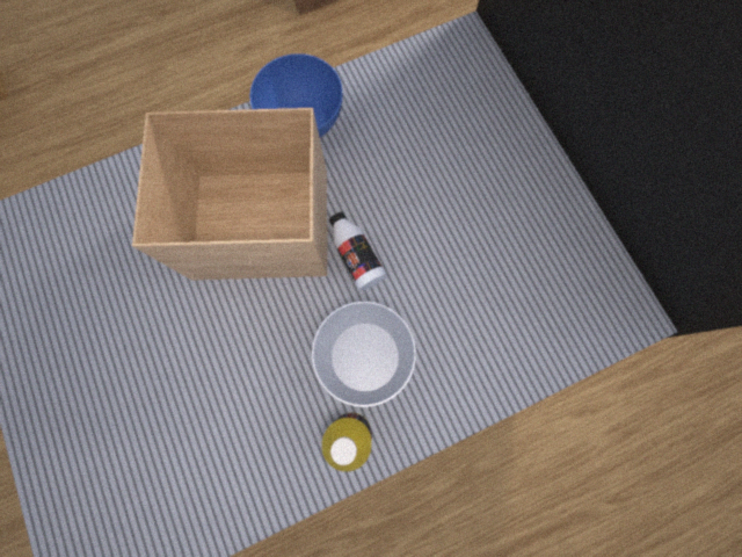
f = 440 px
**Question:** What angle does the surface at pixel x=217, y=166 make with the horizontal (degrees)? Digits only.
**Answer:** 90

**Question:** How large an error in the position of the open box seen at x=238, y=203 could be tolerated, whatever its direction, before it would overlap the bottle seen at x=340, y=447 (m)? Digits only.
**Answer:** 0.23

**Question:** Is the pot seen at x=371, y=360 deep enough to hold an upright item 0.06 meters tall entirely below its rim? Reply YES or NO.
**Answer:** YES

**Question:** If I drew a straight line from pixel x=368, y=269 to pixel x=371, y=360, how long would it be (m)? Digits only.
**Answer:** 0.15

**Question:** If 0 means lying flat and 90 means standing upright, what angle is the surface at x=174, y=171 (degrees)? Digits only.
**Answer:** 90

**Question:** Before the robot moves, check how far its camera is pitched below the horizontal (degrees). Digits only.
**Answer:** 76

